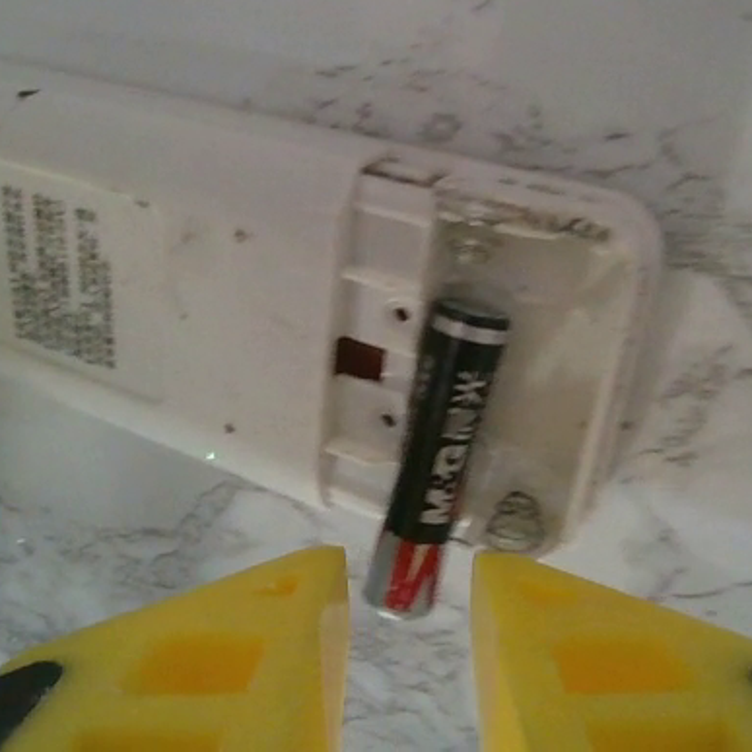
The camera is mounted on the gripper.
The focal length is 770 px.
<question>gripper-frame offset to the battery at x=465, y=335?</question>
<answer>right 0.3 inches / up 1.1 inches / forward 0.5 inches</answer>
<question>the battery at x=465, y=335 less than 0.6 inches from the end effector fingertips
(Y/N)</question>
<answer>N</answer>
